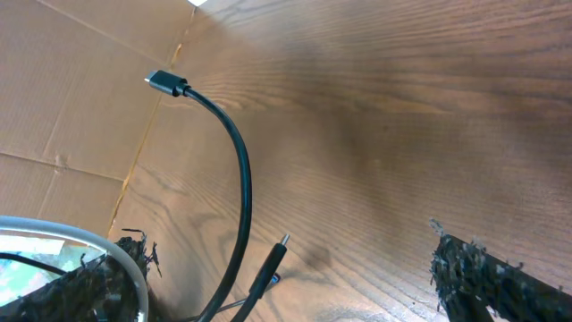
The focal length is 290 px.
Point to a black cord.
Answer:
[245, 180]

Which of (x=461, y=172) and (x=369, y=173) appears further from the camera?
(x=369, y=173)

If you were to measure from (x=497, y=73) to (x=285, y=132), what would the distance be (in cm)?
24.6

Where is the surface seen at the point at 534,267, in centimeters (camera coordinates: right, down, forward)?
(16.1, 6.9, 18.4)

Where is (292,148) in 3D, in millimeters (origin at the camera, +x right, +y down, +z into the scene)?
(12, -14, 386)

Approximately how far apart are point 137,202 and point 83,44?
448 mm

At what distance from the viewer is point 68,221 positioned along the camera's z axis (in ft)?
2.66

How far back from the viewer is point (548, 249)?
18.2 cm

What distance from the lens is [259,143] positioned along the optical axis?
445mm

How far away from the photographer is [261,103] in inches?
18.73

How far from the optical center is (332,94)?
36.3cm

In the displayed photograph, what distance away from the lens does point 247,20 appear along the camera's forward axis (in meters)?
0.61

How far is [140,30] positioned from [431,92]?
0.87 meters

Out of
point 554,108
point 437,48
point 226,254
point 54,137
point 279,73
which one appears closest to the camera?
point 554,108

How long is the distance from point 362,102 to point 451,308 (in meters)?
0.27

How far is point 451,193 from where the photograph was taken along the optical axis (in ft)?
0.76

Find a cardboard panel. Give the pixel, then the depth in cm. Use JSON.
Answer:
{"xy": [62, 98], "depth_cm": 76.0}

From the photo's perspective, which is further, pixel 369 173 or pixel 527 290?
pixel 369 173

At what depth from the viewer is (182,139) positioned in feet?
2.20
